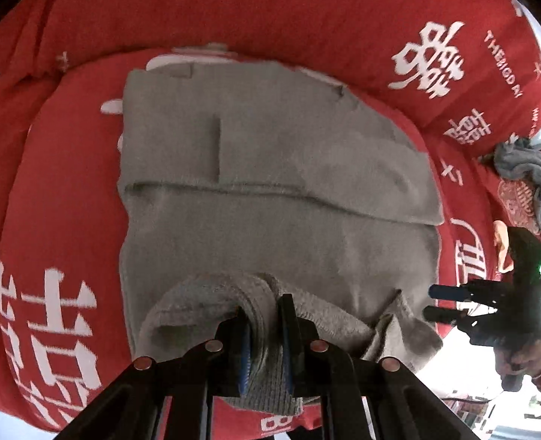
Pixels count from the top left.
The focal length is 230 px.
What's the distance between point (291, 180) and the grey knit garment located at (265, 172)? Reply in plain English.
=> Measured point to point, point (291, 180) and the grey knit garment located at (265, 172) are 29 mm apart.
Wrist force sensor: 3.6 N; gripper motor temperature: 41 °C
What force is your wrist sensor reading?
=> 3.6 N
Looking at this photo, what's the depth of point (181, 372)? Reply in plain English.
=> In camera coordinates, point (181, 372) has a depth of 58 mm.
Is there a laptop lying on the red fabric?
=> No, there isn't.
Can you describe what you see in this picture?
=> A grey piece of clothing or cloth is spread out on red fabric with white character-like markings, with a black gripper in the foreground and another black gripper at the right.
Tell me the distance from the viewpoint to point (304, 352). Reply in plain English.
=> Along the camera's viewing axis, point (304, 352) is 71 mm out.
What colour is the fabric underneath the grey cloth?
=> Red, with white markings.
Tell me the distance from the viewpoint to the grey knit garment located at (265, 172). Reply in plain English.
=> Measured from the camera, the grey knit garment located at (265, 172) is 218 mm away.
